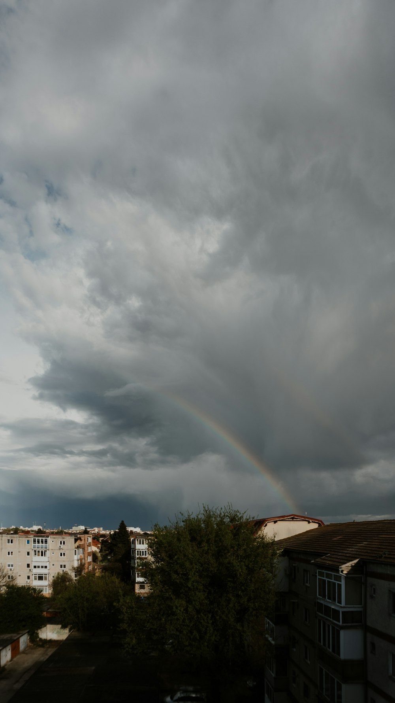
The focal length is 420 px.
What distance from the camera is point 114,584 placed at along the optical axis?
70.2 metres

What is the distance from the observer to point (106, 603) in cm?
6606

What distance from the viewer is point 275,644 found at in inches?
1300

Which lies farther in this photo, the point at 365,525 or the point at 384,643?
the point at 365,525

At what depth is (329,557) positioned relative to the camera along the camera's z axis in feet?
84.1

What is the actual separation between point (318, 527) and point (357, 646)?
25.0 meters

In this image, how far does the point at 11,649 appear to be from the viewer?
50938 millimetres

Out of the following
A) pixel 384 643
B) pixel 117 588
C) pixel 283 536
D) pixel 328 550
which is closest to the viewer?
pixel 384 643

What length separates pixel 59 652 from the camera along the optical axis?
179 ft

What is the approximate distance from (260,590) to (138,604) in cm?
1165

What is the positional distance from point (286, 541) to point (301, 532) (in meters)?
8.35

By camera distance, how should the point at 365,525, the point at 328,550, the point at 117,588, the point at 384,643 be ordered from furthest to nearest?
1. the point at 117,588
2. the point at 365,525
3. the point at 328,550
4. the point at 384,643

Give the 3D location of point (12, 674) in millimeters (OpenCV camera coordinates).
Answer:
(-20183, 35100, 46250)

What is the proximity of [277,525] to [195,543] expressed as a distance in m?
18.2

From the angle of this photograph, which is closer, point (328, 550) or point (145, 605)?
point (328, 550)

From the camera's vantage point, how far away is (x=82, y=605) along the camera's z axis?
213 ft

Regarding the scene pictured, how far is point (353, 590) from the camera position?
74.9ft

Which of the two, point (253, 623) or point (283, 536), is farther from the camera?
point (283, 536)

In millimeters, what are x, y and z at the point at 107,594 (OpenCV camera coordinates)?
(-14283, 38474, 67250)

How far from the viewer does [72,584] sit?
233 ft

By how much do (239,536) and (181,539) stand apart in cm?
481

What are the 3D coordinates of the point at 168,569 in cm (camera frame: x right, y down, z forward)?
(-232, 1719, 3353)

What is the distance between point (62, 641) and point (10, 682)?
18.0 meters
